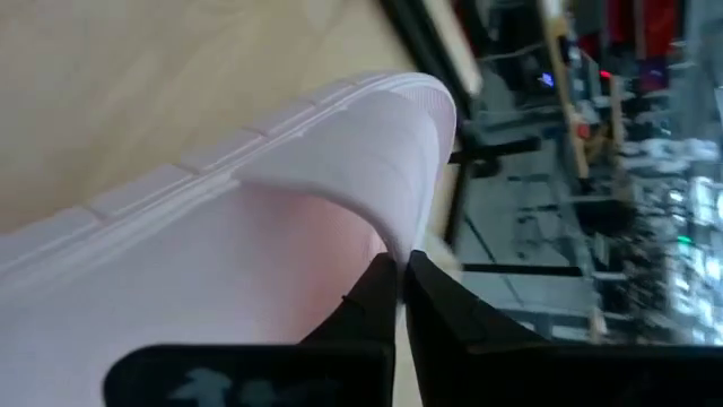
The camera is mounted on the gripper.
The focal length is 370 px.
**Question:** is the surface at (x=548, y=251) behind the surface at (x=467, y=115) depth-wise
Answer yes or no.
**Answer:** yes

**Question:** In this picture, how far from the camera is the surface at (x=22, y=214)? Reply in plain English.
**Answer:** 16.7 cm.

**Question:** Let me check the distance from the surface at (x=142, y=172) to the surface at (x=470, y=171). Reply in plain English.
**Answer:** 46.7 cm or so.

**Question:** depth of the surface at (x=514, y=170)
Reply in plain English.
**Answer:** Depth: 383.4 cm.

